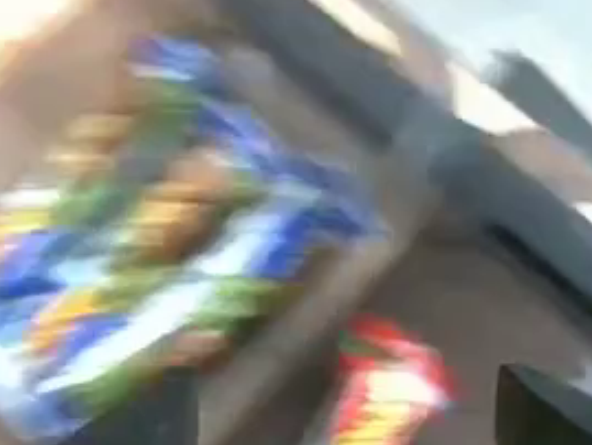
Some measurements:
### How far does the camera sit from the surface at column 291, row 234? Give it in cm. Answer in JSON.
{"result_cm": 25.4}

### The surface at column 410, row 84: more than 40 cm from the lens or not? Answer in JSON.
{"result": false}

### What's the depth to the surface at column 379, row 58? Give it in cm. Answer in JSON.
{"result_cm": 23.7}

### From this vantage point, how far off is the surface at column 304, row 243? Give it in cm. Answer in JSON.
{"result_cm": 25.6}

